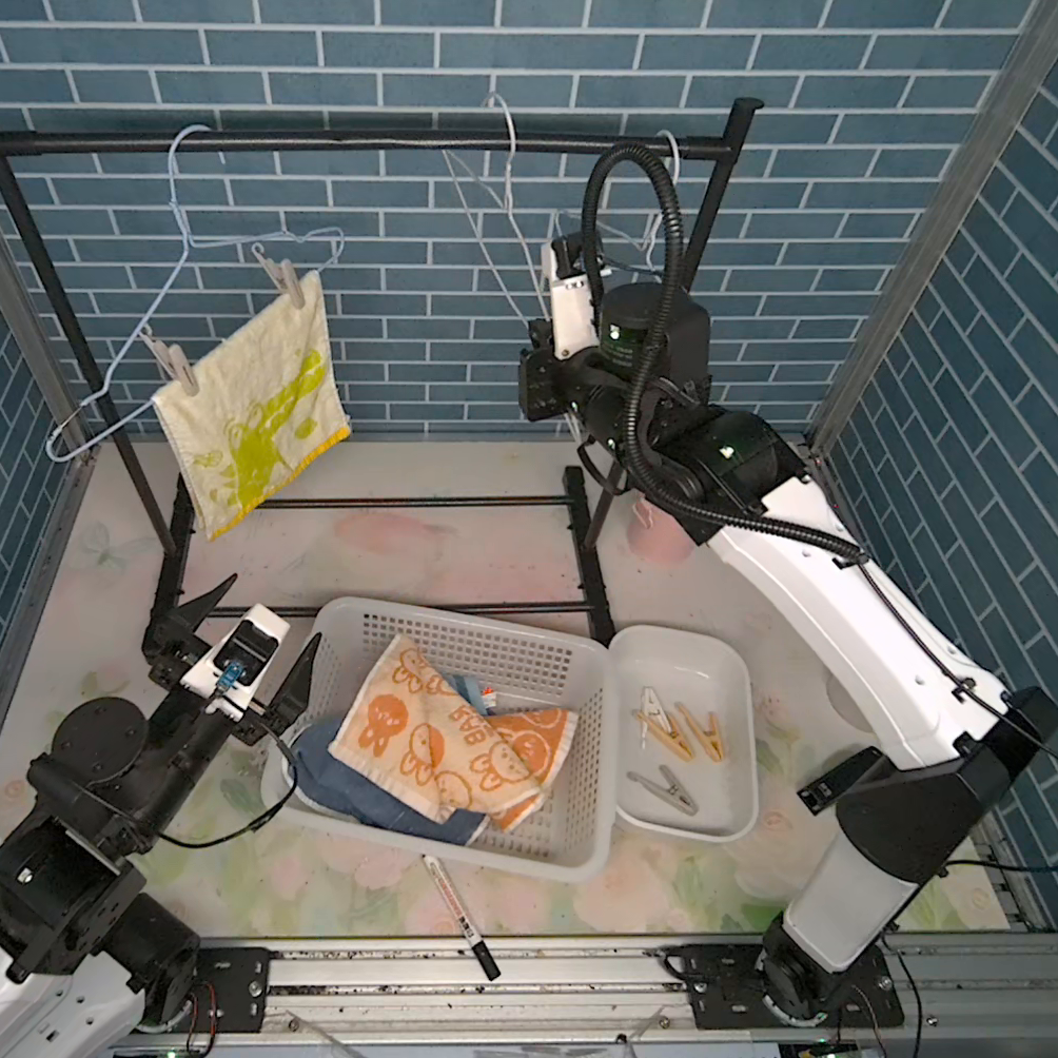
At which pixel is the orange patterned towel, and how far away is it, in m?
(415, 739), 0.824 m
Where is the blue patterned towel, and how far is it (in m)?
(331, 781), 0.818 m
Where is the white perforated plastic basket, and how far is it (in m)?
(535, 665), 0.919 m
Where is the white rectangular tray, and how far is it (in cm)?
(685, 762), 90.0 cm
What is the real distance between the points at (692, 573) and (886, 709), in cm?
63.2
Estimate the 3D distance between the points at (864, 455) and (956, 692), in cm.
83.0
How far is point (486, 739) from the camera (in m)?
0.829
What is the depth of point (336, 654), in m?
0.925
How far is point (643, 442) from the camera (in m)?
0.505
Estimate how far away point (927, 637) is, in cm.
46.1
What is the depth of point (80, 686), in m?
0.961
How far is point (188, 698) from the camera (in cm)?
57.3
